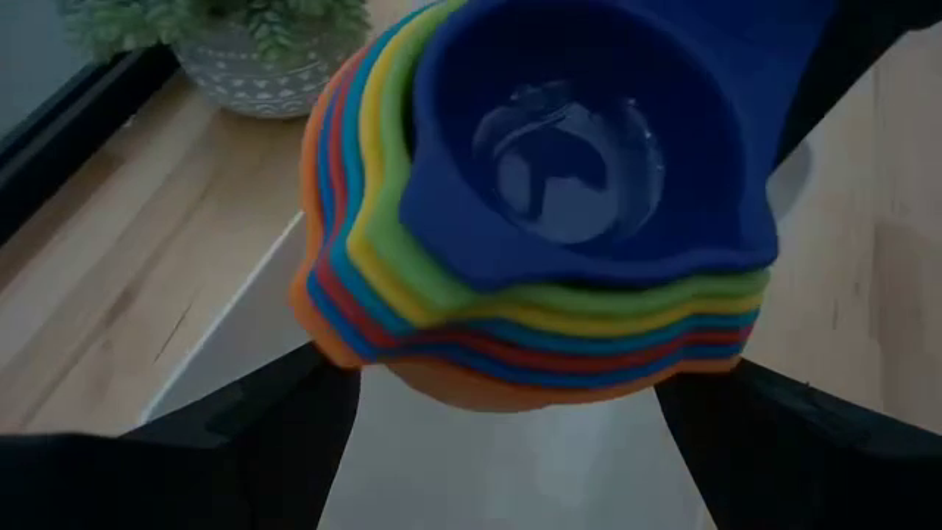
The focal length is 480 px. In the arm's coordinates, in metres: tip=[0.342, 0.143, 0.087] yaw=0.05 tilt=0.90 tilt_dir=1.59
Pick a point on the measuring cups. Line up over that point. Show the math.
Measuring cups: at (545, 221)
Where the gripper would land: (492, 439)
Gap right in the picture: about 0.001 m
Gap up in the picture: about 0.009 m
Picture right, in the arm's axes = (cos(yaw), sin(yaw)) = (cos(0.05), sin(0.05)) = (0.999, 0.050)
Picture up, in the arm's axes = (-sin(yaw), cos(yaw)) = (-0.050, 0.999)
Move = gap right * picture right + gap up * picture up = 0.001 * (0.999, 0.050) + 0.009 * (-0.050, 0.999) = (0.001, 0.009) m
Goal = tip + move = (0.342, 0.143) + (0.001, 0.009) = (0.343, 0.152) m
Length of the move = sqrt(0.001^2 + 0.009^2) = 0.009 m
Lined up already (within 0.02 m)? 0.009 < 0.02, so yes
